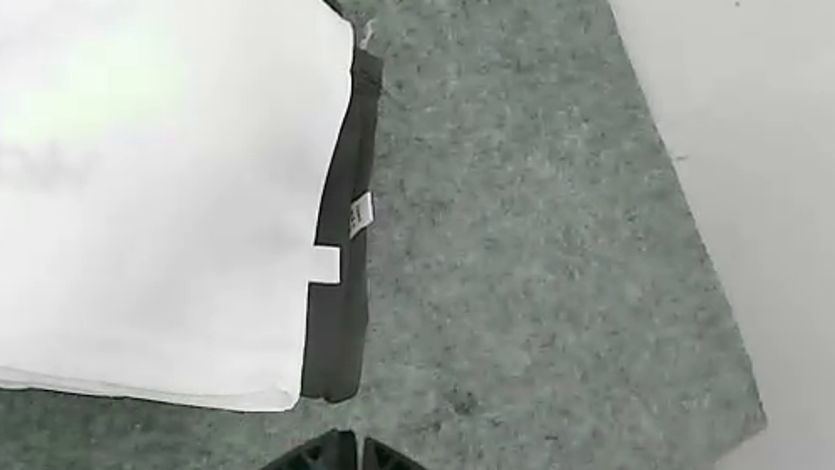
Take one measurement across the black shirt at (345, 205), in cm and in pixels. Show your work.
Real span ≈ 14.2 cm
Edge pixels: (330, 402), (358, 48)
Apparent span = √((358 − 330)² + (402 − 48)²) = 355 px
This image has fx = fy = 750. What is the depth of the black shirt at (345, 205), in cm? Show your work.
Distance from the camera = focal length × real span / apparent span = 750 × 14.2 / 355 = 30.0 cm
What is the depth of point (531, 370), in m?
0.399
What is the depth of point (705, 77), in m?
0.427
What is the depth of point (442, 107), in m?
0.393
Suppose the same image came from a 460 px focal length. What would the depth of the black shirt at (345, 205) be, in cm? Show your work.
Distance from the camera = focal length × real span / apparent span = 460 × 14.2 / 355 = 18.4 cm
